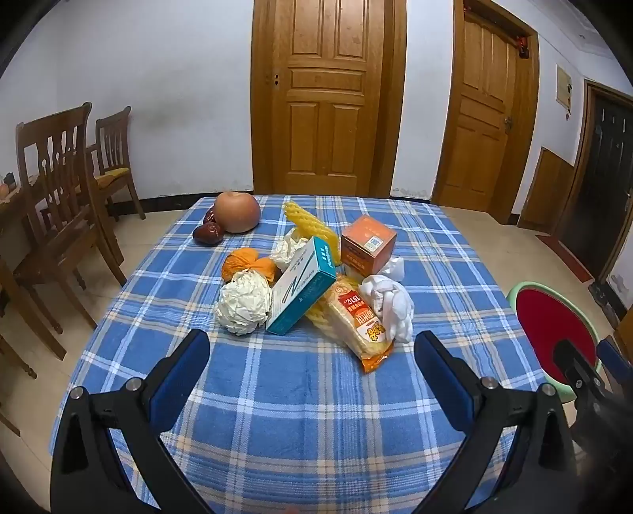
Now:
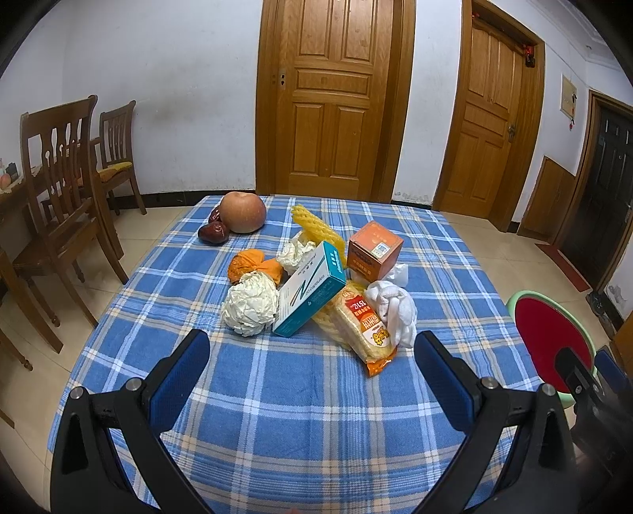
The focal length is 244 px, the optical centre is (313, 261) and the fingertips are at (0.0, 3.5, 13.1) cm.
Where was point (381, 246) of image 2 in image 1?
[374, 240]
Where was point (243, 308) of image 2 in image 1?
[235, 306]
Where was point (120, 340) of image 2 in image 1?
[117, 343]
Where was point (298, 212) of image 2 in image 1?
[291, 209]
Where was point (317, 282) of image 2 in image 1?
[307, 278]
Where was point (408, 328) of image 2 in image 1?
[404, 323]
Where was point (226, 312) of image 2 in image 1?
[218, 311]
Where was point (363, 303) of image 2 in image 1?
[357, 298]
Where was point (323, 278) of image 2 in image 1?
[312, 273]
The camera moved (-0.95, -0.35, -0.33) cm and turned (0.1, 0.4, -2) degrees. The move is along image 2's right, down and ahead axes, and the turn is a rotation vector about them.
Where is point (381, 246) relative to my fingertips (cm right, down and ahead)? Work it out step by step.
Same point in image 1: (374, 240)
Lens distortion: small
Corrected for the turn = (374, 240) rotated by (-0.1, -0.4, 2) degrees = (373, 243)
Parallax in x = 373 - 381 = -8 px, too small to triangulate
Depth ≈ 23.8 cm
Right of the camera ≈ 6.8 cm
Down from the camera ≈ -1.5 cm
Offset = (right, down, depth) - fingertips = (6.8, -1.5, 23.8) - (0.0, 3.5, 13.1) = (6.8, -5.0, 10.7) cm
Would the fingertips close on that exact spot? no
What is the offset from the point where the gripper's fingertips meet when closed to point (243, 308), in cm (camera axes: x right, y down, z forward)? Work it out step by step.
Same point in image 1: (235, 306)
Lens distortion: too large to triangulate
Depth ≈ 20.4 cm
Right of the camera ≈ -6.1 cm
Down from the camera ≈ 4.1 cm
Offset = (right, down, depth) - fingertips = (-6.1, 4.1, 20.4) - (0.0, 3.5, 13.1) = (-6.1, 0.6, 7.3) cm
Would the fingertips close on that exact spot? no
